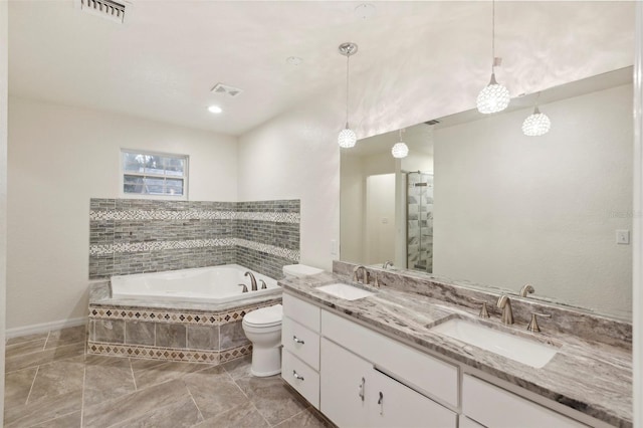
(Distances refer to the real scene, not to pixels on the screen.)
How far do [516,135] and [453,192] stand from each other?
1.54 ft

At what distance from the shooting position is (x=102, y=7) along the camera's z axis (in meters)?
1.76

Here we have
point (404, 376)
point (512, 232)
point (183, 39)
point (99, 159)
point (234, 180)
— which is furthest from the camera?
point (234, 180)

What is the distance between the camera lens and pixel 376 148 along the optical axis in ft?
7.96

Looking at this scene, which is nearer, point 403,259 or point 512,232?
point 512,232

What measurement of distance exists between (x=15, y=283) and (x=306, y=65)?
3.77 m

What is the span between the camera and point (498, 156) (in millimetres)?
1677

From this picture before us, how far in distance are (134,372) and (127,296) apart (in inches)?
28.1

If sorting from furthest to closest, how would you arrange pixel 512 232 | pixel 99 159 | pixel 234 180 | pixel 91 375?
pixel 234 180 > pixel 99 159 > pixel 91 375 > pixel 512 232

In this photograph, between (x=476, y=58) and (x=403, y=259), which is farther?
(x=403, y=259)

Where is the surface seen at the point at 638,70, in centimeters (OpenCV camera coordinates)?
(58, -26, 55)

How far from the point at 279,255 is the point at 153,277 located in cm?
162

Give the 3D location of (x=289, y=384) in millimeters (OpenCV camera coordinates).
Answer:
(-233, 1252, 2201)

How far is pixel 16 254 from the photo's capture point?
3186 millimetres

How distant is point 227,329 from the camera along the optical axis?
274 centimetres

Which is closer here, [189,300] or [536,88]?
[536,88]

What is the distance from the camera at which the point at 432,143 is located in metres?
2.02

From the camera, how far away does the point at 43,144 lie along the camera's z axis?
3.30m

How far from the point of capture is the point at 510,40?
162 centimetres

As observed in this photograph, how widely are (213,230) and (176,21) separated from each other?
9.81ft

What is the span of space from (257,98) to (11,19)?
5.88ft

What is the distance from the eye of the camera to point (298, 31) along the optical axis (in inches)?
77.9

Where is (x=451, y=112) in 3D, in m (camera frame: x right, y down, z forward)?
(0.83, -0.65, 1.91)
